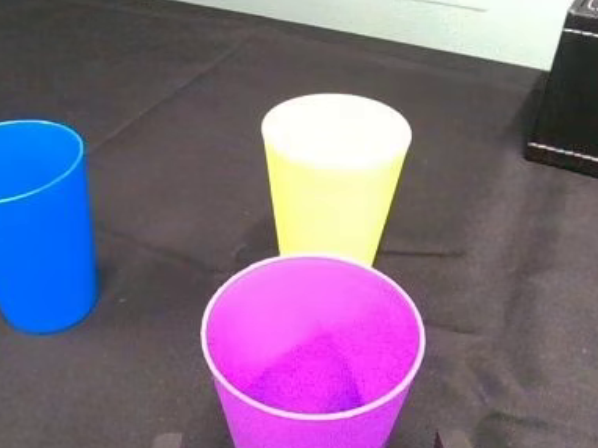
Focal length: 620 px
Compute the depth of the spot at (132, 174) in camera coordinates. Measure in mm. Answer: 388mm
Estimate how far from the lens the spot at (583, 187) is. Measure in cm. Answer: 38.5cm
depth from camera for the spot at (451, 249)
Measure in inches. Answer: 13.2in
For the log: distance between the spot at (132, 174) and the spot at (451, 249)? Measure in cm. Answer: 20.0cm
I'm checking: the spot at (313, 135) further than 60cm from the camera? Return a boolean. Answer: false
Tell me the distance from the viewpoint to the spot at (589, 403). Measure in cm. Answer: 25.7cm
